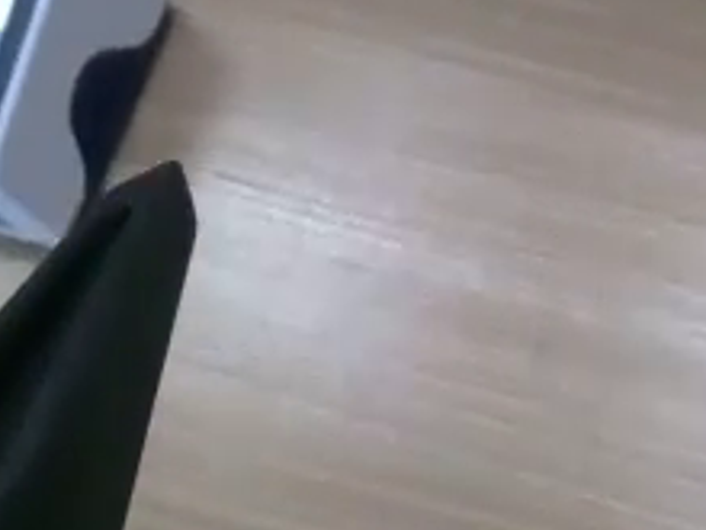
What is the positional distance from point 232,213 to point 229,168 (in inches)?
0.72

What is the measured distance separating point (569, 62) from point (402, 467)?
15.7 cm

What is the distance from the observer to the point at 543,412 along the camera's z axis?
1.102 ft

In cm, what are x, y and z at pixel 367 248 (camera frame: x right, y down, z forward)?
(0.6, -0.6, 36.9)

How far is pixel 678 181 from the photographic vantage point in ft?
1.151

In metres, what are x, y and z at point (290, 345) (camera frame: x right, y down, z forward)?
(-0.020, 0.027, 0.364)

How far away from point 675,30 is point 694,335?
117 millimetres

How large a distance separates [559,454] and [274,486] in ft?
0.305

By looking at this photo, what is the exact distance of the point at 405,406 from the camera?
1.139ft

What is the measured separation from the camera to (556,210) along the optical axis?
1.174 ft

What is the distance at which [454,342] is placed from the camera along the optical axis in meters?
0.350

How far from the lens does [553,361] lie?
340 millimetres

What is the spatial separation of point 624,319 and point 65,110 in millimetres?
208

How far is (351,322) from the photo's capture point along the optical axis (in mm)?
362

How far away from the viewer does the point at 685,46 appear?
0.368 m

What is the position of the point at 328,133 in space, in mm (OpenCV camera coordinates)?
(-7, -49, 390)

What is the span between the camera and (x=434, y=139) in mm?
379

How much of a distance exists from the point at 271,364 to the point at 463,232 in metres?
0.079
